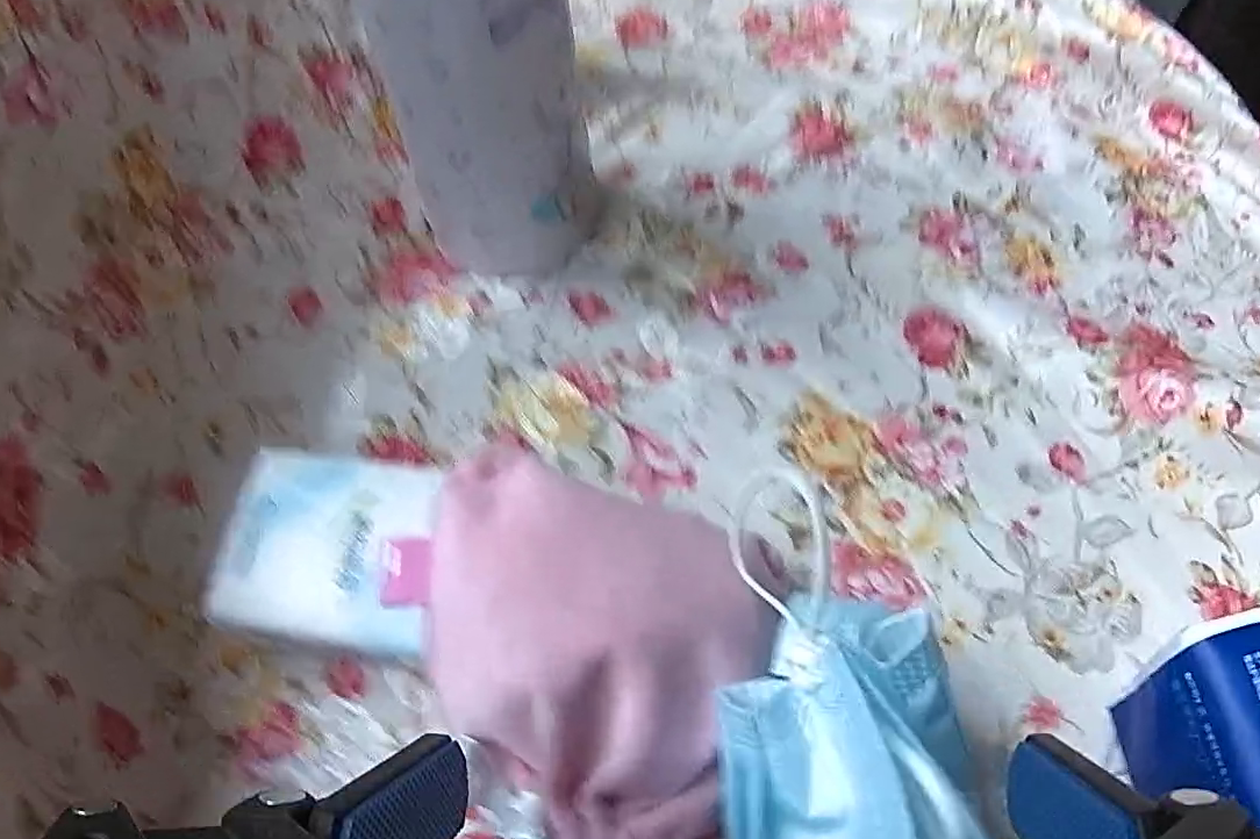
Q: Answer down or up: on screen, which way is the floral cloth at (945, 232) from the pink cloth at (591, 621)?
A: Up
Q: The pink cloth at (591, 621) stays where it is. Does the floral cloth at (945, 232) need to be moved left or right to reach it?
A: Left
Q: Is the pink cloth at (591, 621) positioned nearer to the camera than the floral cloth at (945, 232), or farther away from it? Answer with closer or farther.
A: Closer
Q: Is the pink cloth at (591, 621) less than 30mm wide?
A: No
